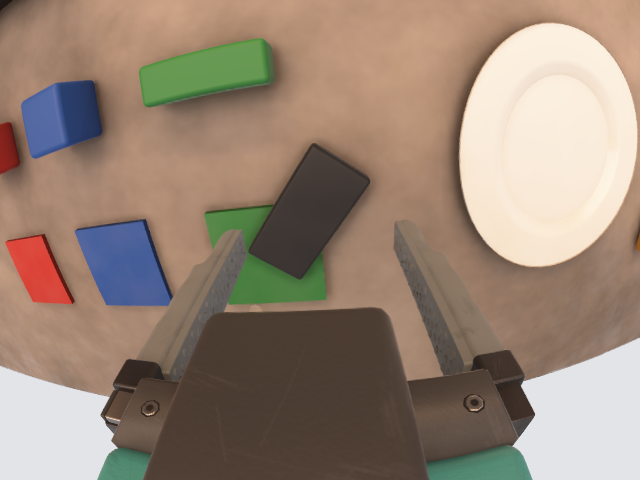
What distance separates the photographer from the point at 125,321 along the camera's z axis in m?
0.30

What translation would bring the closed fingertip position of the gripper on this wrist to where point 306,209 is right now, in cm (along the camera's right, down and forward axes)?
(-0.9, -2.1, 5.8)

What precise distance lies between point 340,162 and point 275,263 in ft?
0.31

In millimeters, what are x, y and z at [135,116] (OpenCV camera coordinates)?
(-145, -97, 205)

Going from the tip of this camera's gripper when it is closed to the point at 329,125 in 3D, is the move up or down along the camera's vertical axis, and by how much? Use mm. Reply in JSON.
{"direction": "up", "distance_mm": 80}

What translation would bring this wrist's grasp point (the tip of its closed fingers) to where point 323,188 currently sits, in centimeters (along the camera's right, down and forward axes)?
(0.3, -3.6, 5.1)

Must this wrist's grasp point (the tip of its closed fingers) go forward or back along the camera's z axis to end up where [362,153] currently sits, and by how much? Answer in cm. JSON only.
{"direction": "forward", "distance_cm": 5.3}

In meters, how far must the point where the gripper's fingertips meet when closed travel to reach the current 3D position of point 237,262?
0.04

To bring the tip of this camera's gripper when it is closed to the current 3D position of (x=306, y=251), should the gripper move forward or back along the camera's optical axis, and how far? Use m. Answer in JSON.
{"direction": "forward", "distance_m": 0.074}

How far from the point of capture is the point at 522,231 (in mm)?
235

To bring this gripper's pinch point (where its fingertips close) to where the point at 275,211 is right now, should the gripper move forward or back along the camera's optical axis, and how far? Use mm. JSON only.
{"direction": "forward", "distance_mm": 59}

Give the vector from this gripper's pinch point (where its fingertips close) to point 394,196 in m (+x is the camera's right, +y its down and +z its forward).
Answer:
(0.058, -0.033, 0.068)

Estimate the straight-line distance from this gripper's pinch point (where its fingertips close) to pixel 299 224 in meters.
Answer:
0.07

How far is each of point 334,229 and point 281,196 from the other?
46mm

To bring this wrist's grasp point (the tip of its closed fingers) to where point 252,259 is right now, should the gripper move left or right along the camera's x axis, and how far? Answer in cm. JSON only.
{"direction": "left", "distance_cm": 5.5}

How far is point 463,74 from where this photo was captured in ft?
0.63

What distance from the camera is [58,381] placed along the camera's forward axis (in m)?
0.38

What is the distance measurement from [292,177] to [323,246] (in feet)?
0.19

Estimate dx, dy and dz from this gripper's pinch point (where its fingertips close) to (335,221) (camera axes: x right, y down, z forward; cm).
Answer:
(1.2, -1.3, 6.2)

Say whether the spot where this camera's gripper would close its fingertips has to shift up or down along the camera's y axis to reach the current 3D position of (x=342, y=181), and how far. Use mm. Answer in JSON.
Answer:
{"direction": "up", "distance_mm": 40}
